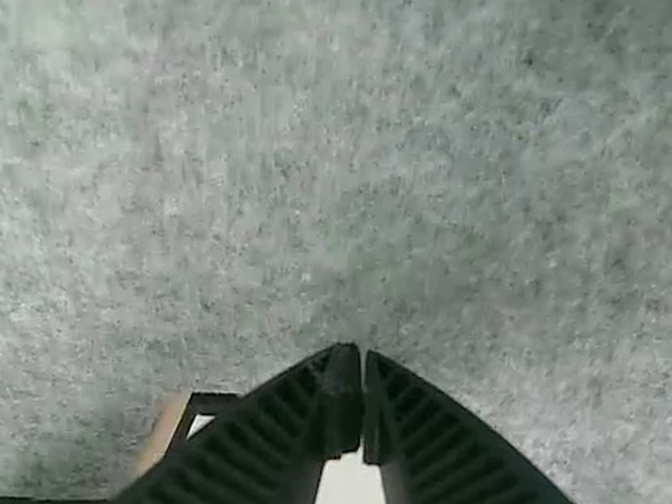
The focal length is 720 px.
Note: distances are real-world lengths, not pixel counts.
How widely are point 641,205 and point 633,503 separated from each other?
0.380ft

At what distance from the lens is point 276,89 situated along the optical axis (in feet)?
0.601

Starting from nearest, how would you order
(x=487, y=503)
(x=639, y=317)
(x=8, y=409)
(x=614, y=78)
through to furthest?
(x=487, y=503) → (x=614, y=78) → (x=639, y=317) → (x=8, y=409)

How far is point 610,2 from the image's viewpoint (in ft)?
0.529

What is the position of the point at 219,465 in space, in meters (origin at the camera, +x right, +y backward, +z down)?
(-0.016, -0.099, 0.029)

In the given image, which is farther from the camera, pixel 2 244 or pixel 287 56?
pixel 2 244

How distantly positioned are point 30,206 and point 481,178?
0.416 feet

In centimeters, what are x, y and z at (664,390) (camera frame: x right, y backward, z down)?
(10.1, -21.6, 4.3)

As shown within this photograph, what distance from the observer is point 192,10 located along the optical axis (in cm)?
17.6

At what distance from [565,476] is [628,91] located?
0.442 ft

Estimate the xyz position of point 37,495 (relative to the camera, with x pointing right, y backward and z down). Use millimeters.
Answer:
(-111, -279, 91)

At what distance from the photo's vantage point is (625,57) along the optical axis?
0.167m

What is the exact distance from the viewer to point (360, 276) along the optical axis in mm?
209

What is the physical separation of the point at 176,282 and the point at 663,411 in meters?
0.156

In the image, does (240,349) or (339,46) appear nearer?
(339,46)

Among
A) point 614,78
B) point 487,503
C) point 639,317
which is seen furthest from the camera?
point 639,317

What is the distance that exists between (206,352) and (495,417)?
0.310 feet

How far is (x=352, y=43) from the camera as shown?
17.4 cm

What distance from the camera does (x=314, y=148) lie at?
0.623ft

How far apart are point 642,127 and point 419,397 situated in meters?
0.101

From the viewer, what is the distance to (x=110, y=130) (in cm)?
19.5

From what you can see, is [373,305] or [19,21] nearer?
[19,21]

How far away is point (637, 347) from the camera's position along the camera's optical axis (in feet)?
0.688
